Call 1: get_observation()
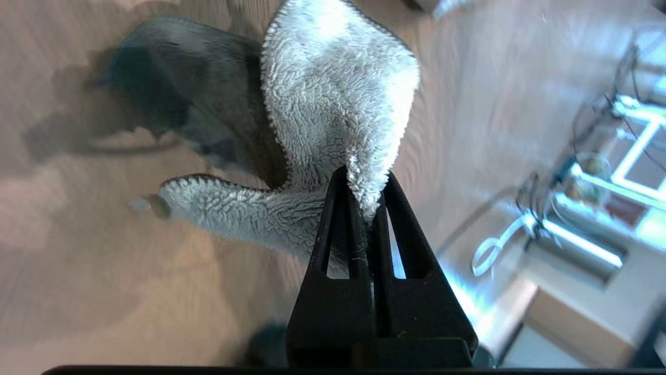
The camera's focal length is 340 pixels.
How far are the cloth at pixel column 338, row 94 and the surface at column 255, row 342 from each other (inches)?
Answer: Around 14.7 inches.
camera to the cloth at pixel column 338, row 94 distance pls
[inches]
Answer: 5.3 inches from the camera.
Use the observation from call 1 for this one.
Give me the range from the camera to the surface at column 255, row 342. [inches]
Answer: Depth: 16.4 inches.
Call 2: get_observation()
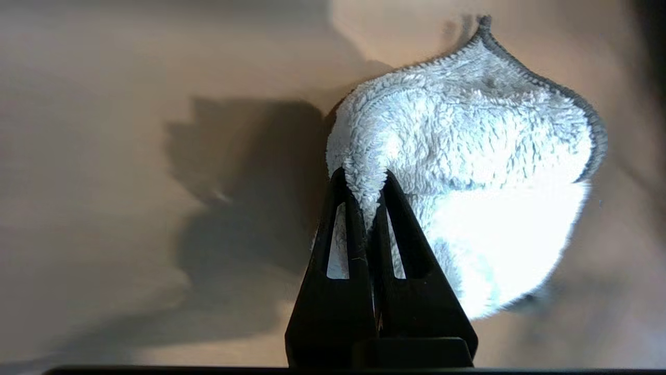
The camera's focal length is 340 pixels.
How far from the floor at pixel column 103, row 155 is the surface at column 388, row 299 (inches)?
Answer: Just about 4.8 inches.
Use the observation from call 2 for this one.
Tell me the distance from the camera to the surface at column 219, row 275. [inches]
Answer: 6.8 inches from the camera.
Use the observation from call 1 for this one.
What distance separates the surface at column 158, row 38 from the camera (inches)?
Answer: Estimated at 8.8 inches.
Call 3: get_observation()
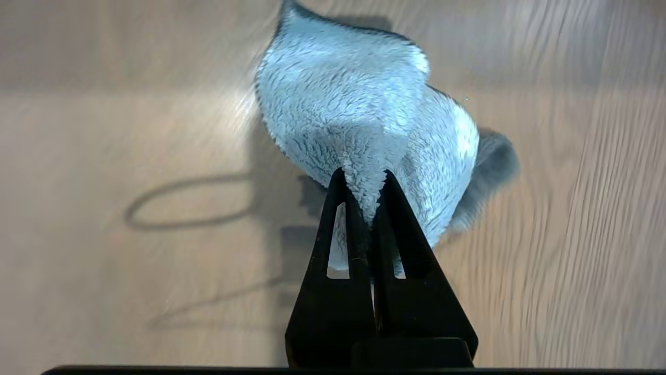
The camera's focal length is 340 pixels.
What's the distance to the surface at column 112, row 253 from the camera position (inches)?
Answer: It's about 10.6 inches away.
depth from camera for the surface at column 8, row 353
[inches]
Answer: Its depth is about 11.8 inches.
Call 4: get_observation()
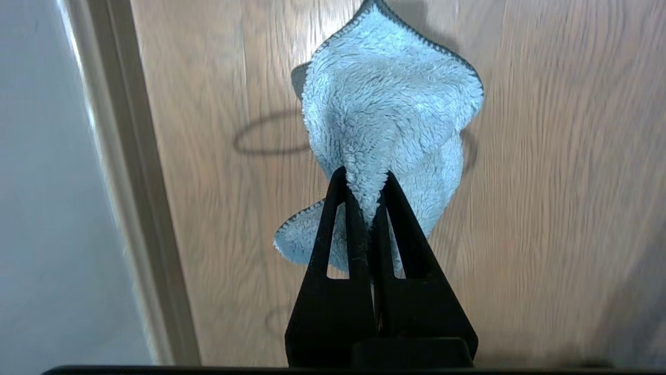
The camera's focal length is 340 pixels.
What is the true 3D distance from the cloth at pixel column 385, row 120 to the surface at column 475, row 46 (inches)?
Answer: About 10.6 inches.
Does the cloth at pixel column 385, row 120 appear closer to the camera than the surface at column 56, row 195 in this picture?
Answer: yes
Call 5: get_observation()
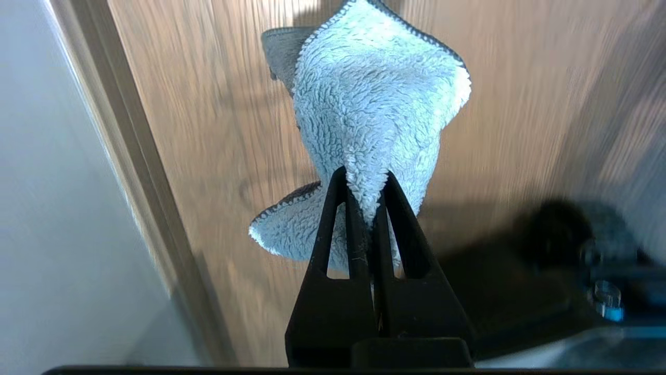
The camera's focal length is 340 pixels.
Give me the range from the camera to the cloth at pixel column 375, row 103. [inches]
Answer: Around 4.9 inches.
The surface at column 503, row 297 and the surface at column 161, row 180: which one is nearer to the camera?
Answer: the surface at column 503, row 297
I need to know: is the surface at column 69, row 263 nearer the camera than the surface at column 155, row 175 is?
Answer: yes
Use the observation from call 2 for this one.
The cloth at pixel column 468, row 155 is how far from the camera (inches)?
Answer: Close to 5.8 inches.
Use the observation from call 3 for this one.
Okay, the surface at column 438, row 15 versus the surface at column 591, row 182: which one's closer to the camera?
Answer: The closer one is the surface at column 438, row 15.
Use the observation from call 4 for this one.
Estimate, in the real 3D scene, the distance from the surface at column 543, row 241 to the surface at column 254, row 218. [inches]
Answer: It's about 14.6 inches.
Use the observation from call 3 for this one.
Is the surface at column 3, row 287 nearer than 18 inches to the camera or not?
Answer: yes
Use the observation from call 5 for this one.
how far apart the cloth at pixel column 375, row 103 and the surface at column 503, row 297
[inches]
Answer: Looks like 15.0 inches.
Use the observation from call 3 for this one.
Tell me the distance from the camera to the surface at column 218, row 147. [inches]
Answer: Roughly 9.6 inches from the viewpoint.
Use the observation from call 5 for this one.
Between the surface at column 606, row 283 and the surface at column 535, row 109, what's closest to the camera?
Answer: The closer one is the surface at column 606, row 283.
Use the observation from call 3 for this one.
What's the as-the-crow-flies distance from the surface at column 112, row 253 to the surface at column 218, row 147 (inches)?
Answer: 5.0 inches or so.
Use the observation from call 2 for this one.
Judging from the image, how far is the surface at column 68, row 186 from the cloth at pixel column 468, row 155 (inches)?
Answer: They're about 6.5 inches apart.
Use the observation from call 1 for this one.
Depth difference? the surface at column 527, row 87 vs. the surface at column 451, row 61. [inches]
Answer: It's 8.6 inches deeper.
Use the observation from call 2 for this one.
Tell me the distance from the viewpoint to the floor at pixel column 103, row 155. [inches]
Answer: It's about 5.2 inches away.
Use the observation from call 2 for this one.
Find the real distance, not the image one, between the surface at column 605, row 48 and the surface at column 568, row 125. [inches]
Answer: About 2.6 inches.
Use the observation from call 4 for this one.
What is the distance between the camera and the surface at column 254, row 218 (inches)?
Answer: Around 17.7 inches.
